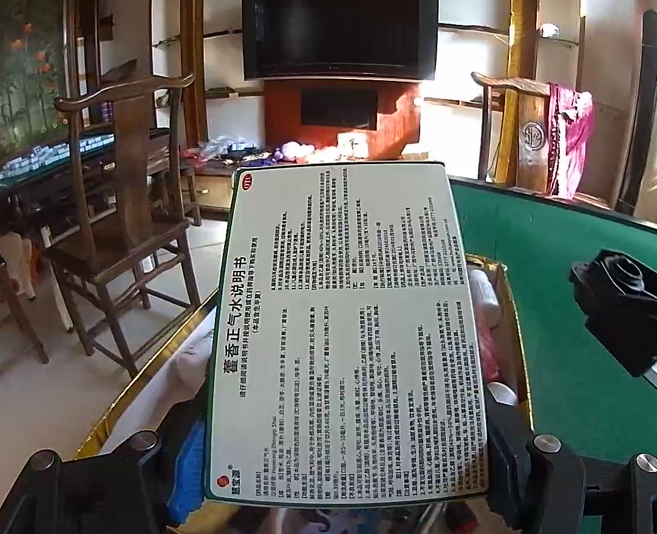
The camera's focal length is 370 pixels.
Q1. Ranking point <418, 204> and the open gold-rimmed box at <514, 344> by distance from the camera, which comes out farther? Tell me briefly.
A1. It would be the open gold-rimmed box at <514, 344>.

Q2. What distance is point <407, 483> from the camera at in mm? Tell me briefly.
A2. That's 73 millimetres.

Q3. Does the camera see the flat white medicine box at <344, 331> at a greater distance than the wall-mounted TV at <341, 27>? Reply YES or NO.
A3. NO.

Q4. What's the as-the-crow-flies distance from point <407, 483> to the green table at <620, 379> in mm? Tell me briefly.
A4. Estimated: 304 millimetres.

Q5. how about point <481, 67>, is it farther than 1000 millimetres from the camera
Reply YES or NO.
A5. YES.

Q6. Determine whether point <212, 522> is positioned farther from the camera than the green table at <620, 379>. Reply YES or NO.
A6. NO.

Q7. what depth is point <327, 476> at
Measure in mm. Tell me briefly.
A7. Roughly 75 millimetres from the viewpoint.

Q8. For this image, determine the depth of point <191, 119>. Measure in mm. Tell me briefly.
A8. Close to 2560 millimetres.

